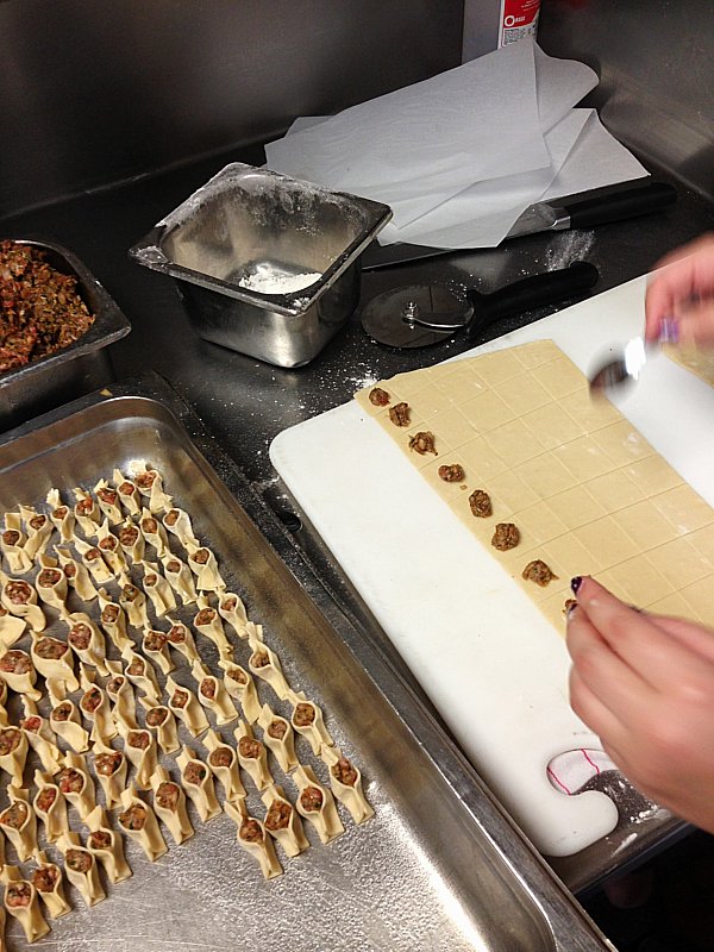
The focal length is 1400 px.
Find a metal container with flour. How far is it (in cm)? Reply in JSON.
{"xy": [265, 261], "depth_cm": 123.2}
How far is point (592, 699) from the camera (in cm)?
82.9
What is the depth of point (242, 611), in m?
1.036
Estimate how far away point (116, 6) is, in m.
1.246
